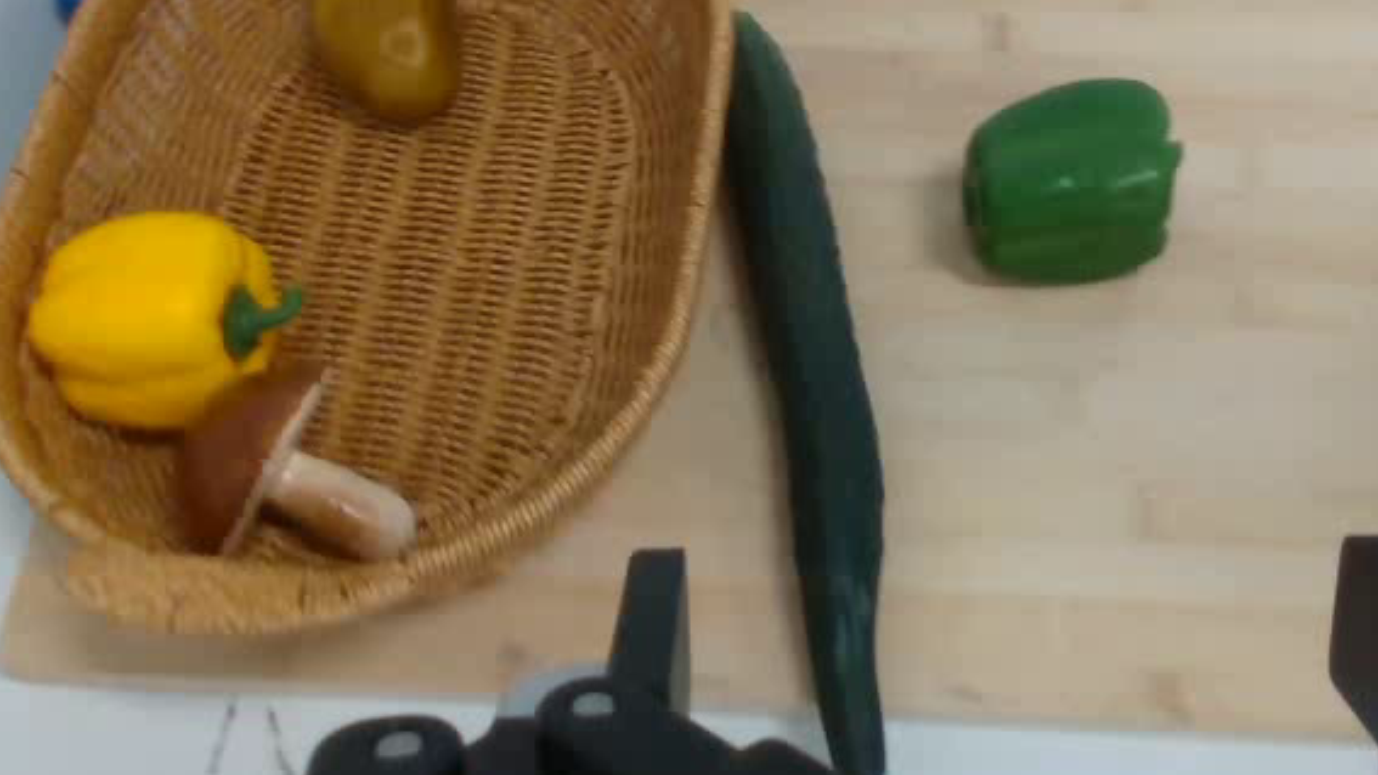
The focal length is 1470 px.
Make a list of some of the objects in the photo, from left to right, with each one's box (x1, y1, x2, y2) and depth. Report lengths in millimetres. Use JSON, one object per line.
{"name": "yellow bell pepper", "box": [27, 214, 301, 430], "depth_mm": 523}
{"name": "brown mushroom", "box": [177, 362, 416, 561], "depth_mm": 524}
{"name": "green bell pepper", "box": [965, 80, 1184, 284], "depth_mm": 572}

